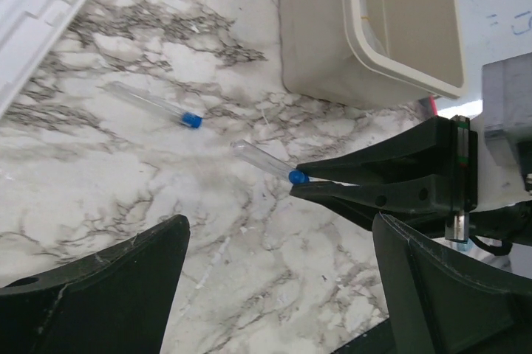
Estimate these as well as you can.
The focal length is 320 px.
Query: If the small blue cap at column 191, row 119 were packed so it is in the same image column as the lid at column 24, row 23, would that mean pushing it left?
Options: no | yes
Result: yes
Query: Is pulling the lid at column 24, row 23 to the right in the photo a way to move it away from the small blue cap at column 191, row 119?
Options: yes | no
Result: no
